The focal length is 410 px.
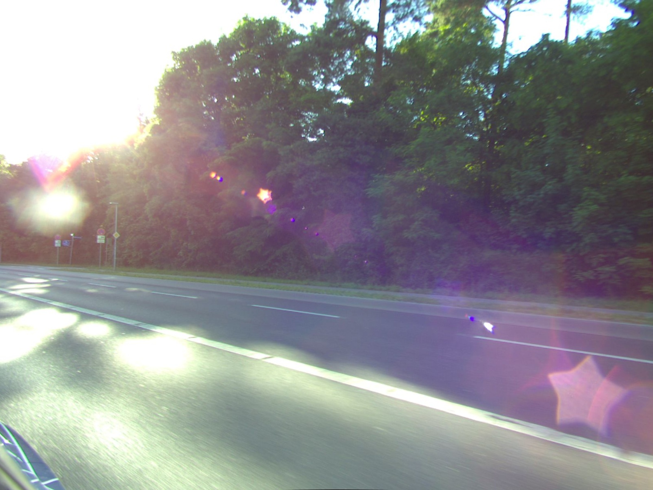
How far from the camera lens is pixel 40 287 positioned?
17902mm

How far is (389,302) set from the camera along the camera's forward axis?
11.5m

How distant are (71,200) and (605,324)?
50.2m

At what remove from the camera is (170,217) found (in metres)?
27.1

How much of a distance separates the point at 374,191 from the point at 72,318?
1171 cm

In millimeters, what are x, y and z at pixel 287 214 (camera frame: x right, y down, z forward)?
(-2182, -1648, 22984)

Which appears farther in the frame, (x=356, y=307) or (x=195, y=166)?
(x=195, y=166)

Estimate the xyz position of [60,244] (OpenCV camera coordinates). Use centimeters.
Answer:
(-2858, -2, 4476)

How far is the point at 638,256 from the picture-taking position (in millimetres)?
12473

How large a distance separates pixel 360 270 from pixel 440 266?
541cm

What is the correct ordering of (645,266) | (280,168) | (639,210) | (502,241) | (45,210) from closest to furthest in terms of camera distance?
(645,266)
(639,210)
(502,241)
(280,168)
(45,210)

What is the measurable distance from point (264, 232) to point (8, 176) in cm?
6000

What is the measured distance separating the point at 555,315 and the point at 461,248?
7754 millimetres

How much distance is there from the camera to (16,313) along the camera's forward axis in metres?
10.3

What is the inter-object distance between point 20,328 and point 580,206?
15372 millimetres

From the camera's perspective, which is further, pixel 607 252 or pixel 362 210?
pixel 362 210

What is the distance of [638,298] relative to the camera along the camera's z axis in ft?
40.5

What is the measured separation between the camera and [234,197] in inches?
932

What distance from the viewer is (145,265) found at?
1367 inches

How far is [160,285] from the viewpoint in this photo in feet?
58.7

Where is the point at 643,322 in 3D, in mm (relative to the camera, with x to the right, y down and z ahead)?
(6263, 1486, 7852)

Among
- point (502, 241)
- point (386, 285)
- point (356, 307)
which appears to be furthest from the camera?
point (386, 285)

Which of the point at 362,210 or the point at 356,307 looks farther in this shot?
the point at 362,210
